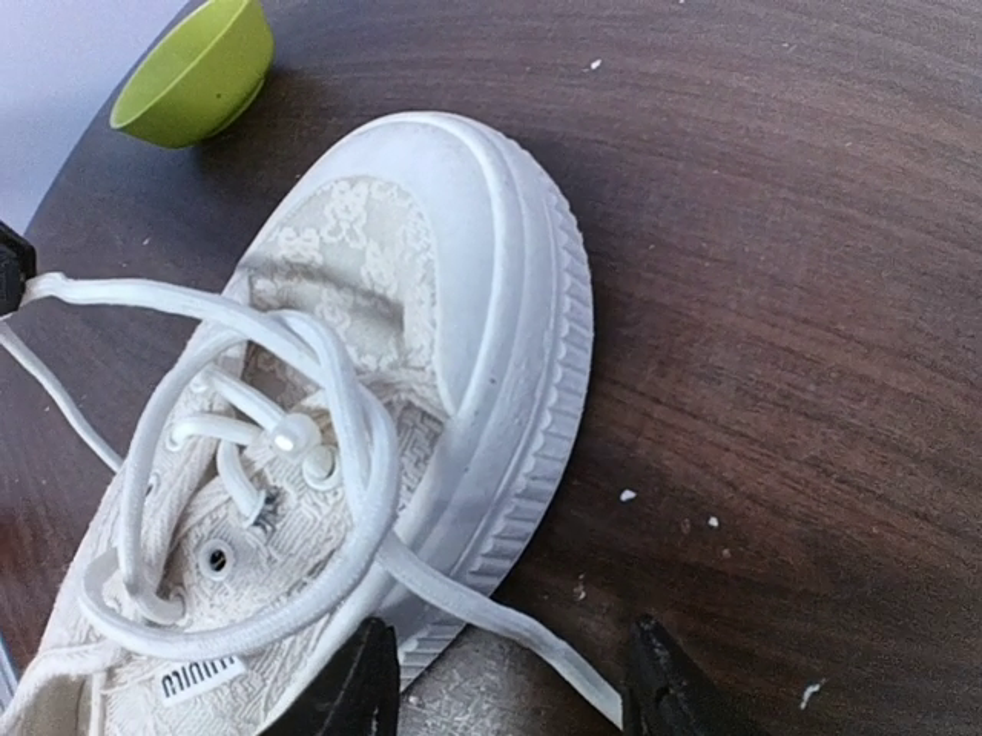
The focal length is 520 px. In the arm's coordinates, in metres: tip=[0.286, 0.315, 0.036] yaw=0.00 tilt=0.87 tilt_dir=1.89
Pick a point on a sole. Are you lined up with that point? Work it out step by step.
Sole: at (539, 385)
Going straight down, the gripper lands at: (531, 634)
Offset right in the picture ≈ 0.010 m
Offset up in the picture ≈ 0.051 m
Picture right, in the arm's axes = (cos(yaw), sin(yaw)) = (cos(0.00), sin(0.00)) = (1.000, 0.000)
Picture up, in the arm's axes = (-sin(yaw), cos(yaw)) = (0.000, 1.000)
Move = offset right × picture right + offset up × picture up = 0.010 × (1.000, 0.000) + 0.051 × (0.000, 1.000) = (0.010, 0.051) m
New position = tip + move = (0.286, 0.315) + (0.010, 0.051) = (0.296, 0.366) m
Length of the move = √(0.010² + 0.051²) = 0.052 m
Lined up (within 0.02 m)? 0.052 ≥ 0.02, so no
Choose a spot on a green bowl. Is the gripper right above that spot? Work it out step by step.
Green bowl: at (195, 69)
Going straight down, the gripper lands at: (531, 634)
Offset right in the picture ≈ -0.143 m
Offset up in the picture ≈ 0.225 m
Picture right, in the arm's axes = (cos(yaw), sin(yaw)) = (cos(0.00), sin(0.00)) = (1.000, 0.000)
Picture up, in the arm's axes = (-sin(yaw), cos(yaw)) = (0.000, 1.000)
Move = offset right × picture right + offset up × picture up = -0.143 × (1.000, 0.000) + 0.225 × (0.000, 1.000) = (-0.143, 0.225) m
New position = tip + move = (0.286, 0.315) + (-0.143, 0.225) = (0.143, 0.540) m
Length of the move = √((-0.143)² + 0.225²) = 0.267 m
Lined up (within 0.02 m)? 0.267 ≥ 0.02, so no
